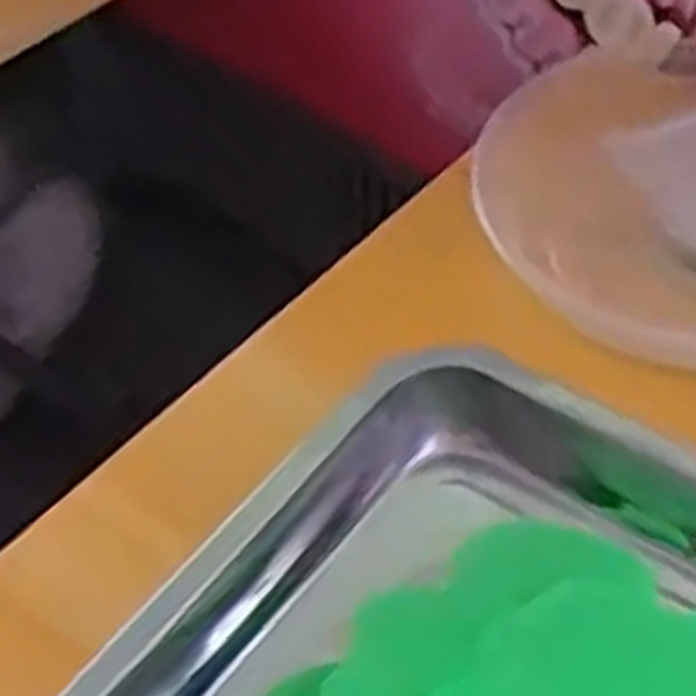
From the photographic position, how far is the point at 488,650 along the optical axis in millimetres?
455

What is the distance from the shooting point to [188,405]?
22.29 inches

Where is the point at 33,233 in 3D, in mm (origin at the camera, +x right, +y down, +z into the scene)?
(-279, -102, 1177)

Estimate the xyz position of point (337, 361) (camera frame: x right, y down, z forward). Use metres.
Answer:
(-0.005, 0.007, 0.611)

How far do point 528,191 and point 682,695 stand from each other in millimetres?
311

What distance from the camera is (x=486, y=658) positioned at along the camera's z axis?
453mm

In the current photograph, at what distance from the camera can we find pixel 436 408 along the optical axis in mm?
518

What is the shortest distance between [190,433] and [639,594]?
204 millimetres

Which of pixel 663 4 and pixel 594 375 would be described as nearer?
pixel 594 375

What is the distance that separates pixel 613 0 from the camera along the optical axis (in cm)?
73.8

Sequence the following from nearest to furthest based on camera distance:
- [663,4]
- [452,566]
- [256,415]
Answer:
[452,566] < [256,415] < [663,4]

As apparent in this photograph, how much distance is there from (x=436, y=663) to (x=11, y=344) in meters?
0.81

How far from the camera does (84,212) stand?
3.814 feet

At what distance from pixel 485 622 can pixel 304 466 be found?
0.294ft

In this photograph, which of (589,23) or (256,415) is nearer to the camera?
(256,415)

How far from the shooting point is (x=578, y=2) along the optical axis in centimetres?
75.5

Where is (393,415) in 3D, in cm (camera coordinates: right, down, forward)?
(1.8, 2.7, 51.6)

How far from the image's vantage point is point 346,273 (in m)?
0.62

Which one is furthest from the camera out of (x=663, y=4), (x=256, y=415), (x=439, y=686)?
(x=663, y=4)

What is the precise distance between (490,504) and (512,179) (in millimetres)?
220

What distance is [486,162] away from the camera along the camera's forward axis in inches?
25.84

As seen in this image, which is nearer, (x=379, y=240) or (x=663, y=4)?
(x=379, y=240)

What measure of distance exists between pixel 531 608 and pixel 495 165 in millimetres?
273
